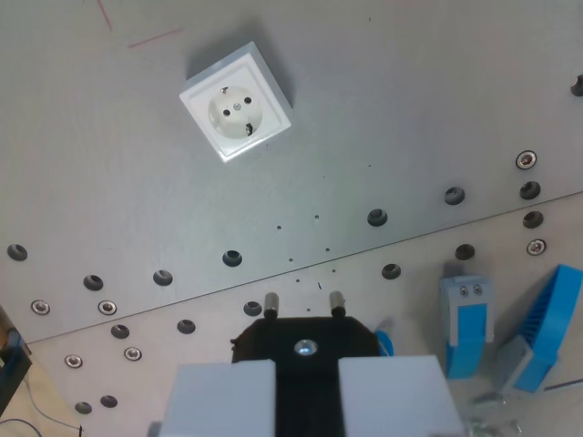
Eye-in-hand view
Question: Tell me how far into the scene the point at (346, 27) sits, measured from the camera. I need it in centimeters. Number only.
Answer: 42.6

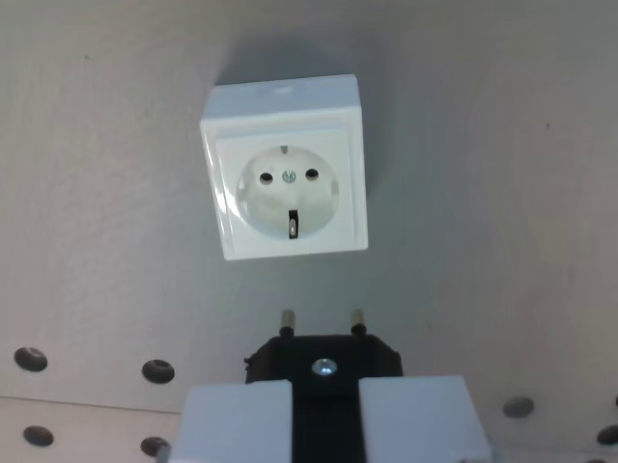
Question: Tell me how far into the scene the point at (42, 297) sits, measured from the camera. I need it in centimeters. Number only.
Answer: 30.7

